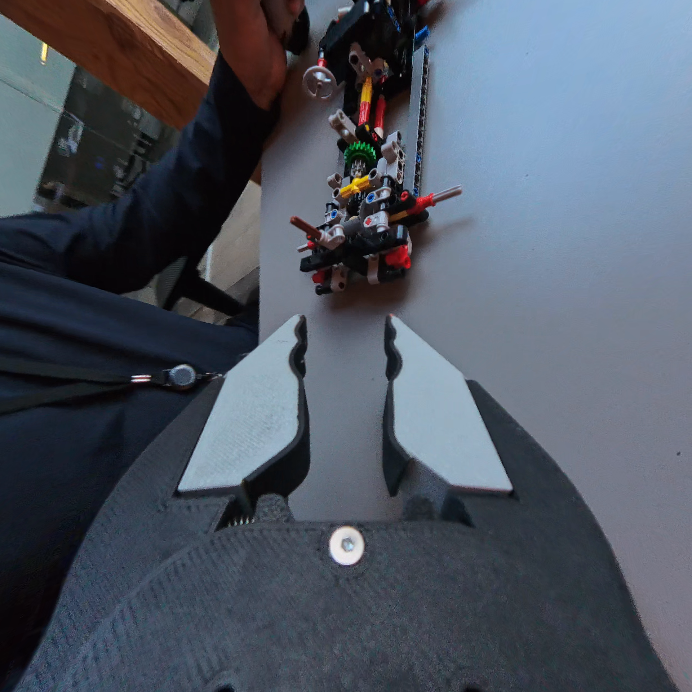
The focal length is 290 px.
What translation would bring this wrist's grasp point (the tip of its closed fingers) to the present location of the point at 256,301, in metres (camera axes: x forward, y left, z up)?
(0.313, 0.144, 0.057)

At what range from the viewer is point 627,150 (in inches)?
4.85

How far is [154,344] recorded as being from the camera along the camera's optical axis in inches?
12.56

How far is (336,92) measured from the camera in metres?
0.27

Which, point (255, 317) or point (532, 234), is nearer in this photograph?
point (532, 234)

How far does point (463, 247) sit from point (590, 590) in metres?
0.15

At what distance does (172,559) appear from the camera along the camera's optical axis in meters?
0.05

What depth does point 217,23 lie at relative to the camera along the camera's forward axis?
0.28 m

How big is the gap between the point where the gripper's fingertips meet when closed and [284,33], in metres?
0.35

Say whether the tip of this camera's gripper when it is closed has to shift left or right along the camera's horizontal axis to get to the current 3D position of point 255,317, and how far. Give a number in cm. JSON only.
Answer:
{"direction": "left", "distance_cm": 12.9}

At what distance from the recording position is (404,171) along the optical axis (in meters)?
0.19

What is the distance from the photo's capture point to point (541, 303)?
134mm

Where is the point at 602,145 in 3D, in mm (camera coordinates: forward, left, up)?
(129, -114, 89)

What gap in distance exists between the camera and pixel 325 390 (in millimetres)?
214

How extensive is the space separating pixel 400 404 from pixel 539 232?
119 mm

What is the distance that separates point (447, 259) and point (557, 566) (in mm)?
149

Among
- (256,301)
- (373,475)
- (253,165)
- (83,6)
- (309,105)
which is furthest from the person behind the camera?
(83,6)

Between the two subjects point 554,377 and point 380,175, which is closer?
point 554,377

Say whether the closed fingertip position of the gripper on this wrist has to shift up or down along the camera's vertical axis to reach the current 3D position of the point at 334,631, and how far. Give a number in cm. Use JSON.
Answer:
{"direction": "down", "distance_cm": 5.4}

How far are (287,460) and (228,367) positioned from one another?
297 mm

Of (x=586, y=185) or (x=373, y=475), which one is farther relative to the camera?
(x=373, y=475)

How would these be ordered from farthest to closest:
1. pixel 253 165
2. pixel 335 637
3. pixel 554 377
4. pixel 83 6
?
pixel 83 6, pixel 253 165, pixel 554 377, pixel 335 637

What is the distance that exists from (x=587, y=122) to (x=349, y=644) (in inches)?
8.09

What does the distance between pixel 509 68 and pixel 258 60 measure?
0.842ft

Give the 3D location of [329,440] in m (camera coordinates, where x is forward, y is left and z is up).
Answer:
(0.202, 0.011, -0.066)

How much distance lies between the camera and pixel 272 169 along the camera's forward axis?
0.33 metres

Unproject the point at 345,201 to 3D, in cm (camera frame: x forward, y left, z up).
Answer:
(20.5, 0.0, 10.2)
